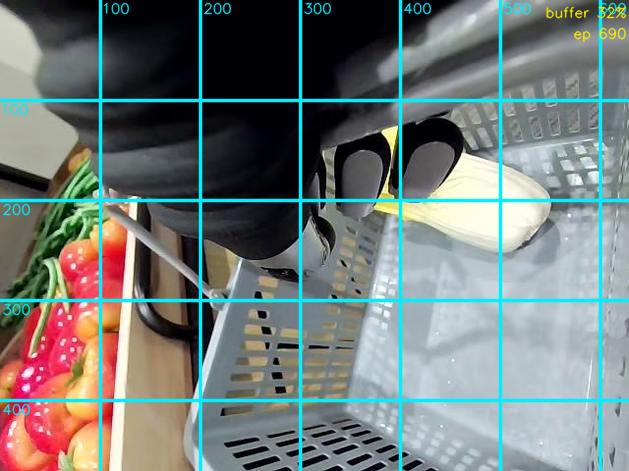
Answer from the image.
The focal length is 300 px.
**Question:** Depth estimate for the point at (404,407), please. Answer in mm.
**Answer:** The point at (404,407) sits about 305 millimetres away.

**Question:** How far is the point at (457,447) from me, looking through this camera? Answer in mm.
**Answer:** Depth: 269 millimetres.

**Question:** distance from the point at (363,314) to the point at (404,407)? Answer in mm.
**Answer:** It comes to 104 millimetres.

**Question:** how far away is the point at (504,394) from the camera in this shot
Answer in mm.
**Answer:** Its depth is about 263 millimetres.

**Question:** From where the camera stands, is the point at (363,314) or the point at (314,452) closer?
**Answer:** The point at (314,452) is closer to the camera.

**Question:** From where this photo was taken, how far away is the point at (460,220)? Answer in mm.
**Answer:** Maybe 283 millimetres.

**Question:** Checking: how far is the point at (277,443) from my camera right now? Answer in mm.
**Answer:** 256 millimetres, roughly.

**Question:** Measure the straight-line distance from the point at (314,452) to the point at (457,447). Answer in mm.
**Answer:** roughly 132 millimetres

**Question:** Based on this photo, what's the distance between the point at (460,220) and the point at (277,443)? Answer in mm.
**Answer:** 261 millimetres or so.

